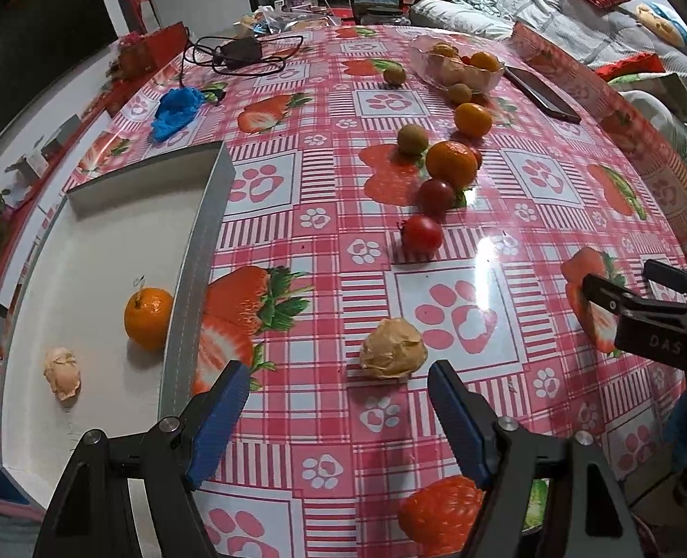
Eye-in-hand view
How far is the papery tan husked fruit located at (x=394, y=349) to the spot at pixel (x=385, y=101)? Tell me briefly.
Answer: Best guess: 10.7in.
Depth of the spot at pixel (x=266, y=201) from the viewer? Tell me briefly.
Answer: Approximately 8.0in.
How far off is the tablecloth located at (x=488, y=192) from whoever took this picture? Tell me briefly.
Answer: Approximately 7.8in.
From the camera, how far is the papery tan husked fruit located at (x=394, y=349)? Tell me briefly.
Answer: Estimated at 4.8in.
